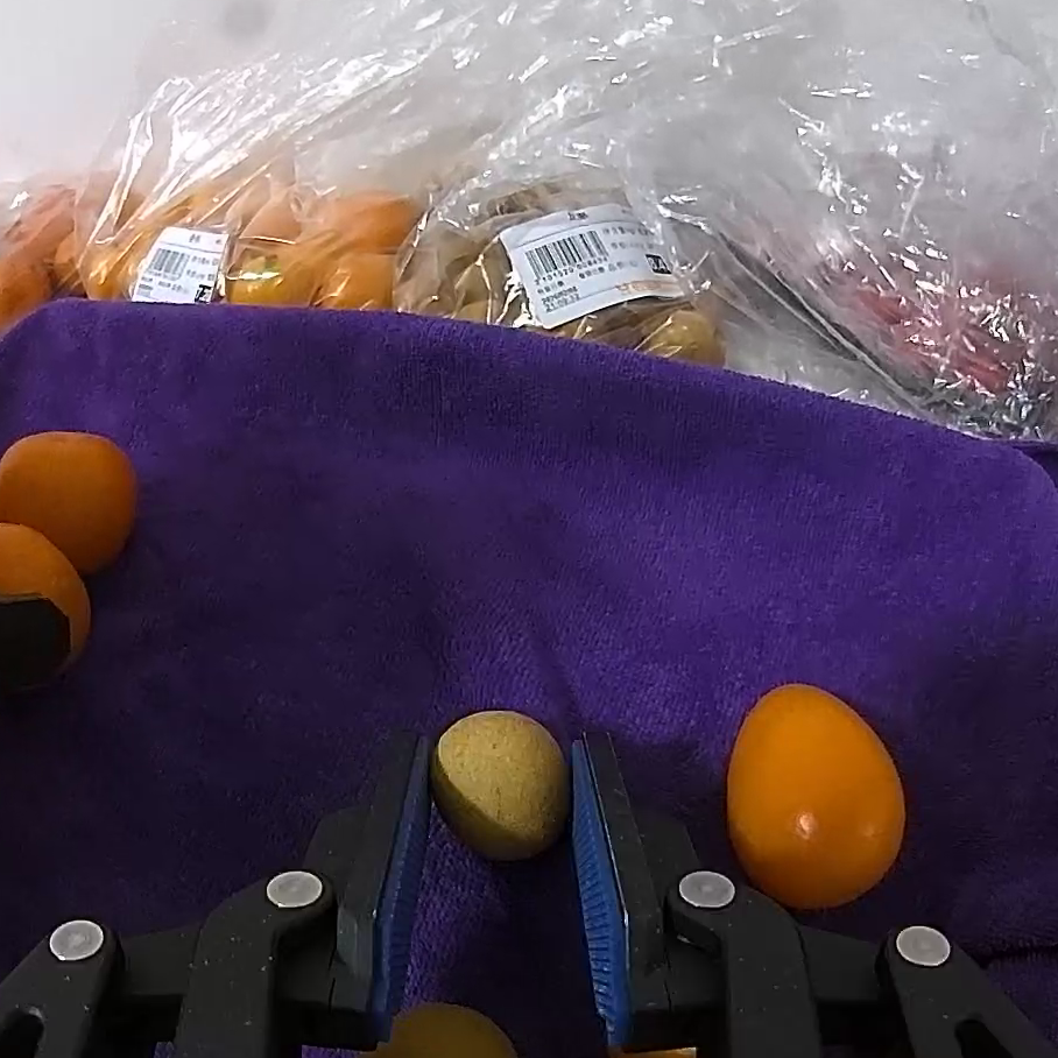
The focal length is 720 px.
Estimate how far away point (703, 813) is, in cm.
12.9
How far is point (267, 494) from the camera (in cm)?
19.1
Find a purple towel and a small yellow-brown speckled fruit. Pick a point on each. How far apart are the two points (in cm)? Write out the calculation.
Purple towel: at (392, 521), depth: about 18.1 cm
Small yellow-brown speckled fruit: at (501, 778), depth: about 11.2 cm
Difference in the image plane: about 5.3 cm
Depth difference = 18.1 - 11.2 = 6.9 cm
Straight-line distance = sqrt(difference in the image plane^2 + depth difference^2) = sqrt(5.3^2 + 6.9^2) = 8.7 cm
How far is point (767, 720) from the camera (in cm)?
11.9
